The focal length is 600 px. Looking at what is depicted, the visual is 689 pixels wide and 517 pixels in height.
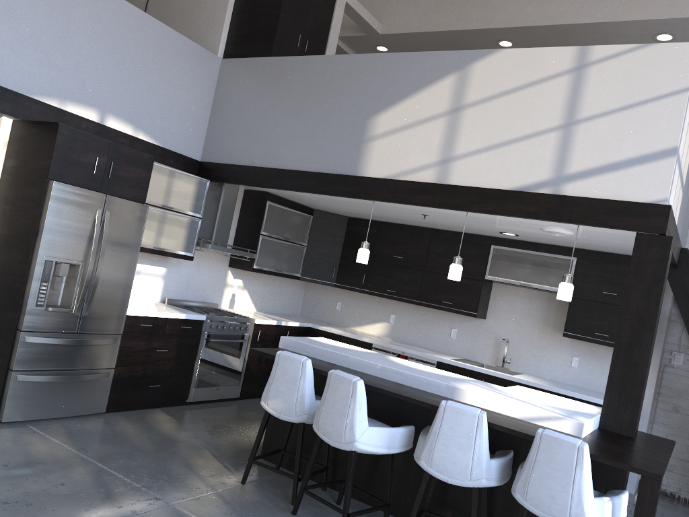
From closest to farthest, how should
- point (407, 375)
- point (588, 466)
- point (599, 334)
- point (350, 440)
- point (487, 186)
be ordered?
1. point (588, 466)
2. point (350, 440)
3. point (407, 375)
4. point (487, 186)
5. point (599, 334)

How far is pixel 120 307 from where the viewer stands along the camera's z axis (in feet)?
16.0

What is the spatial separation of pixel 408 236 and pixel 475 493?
4128 millimetres

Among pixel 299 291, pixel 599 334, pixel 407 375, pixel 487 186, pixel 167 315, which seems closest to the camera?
pixel 407 375

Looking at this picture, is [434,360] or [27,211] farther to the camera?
[434,360]

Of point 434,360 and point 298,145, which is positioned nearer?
point 298,145

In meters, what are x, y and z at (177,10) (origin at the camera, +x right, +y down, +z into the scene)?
(-1.86, -2.87, 6.66)

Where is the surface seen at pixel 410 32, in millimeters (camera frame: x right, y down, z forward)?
(803, -2875, 7300)

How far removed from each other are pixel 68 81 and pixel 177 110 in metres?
1.15

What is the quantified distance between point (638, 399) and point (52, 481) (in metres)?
3.64

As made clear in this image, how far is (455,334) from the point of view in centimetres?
697

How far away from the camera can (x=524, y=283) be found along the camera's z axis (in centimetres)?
630

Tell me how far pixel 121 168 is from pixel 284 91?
1803mm

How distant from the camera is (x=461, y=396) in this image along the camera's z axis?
3878 millimetres

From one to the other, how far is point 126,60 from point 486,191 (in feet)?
11.1

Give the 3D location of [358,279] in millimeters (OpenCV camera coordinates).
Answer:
(170, 140, 7372)

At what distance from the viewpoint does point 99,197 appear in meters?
4.54

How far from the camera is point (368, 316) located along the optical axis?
7613 millimetres

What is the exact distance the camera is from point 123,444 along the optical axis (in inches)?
170

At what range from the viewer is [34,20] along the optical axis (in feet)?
15.1

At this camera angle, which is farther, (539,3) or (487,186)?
(539,3)

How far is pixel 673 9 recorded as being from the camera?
5782mm

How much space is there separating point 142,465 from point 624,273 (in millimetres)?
4645
